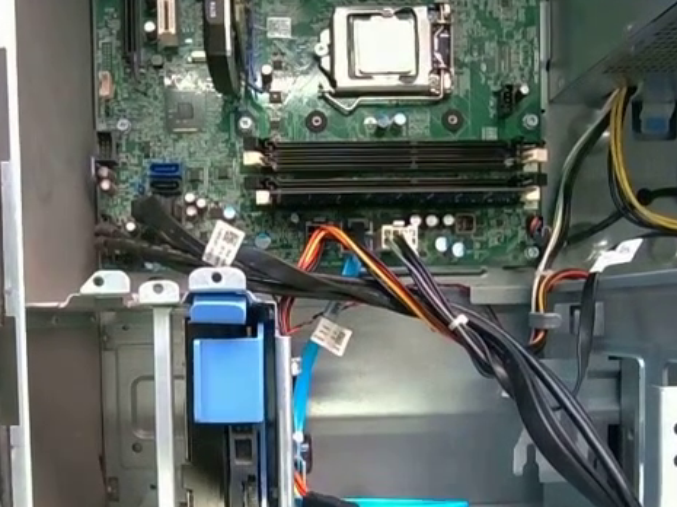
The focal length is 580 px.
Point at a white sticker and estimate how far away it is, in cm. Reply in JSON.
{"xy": [329, 335], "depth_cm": 28.1}
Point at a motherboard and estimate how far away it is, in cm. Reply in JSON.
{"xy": [371, 109], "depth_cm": 31.3}
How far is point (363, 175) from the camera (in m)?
0.311
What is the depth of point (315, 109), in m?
0.312
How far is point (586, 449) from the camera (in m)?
0.243
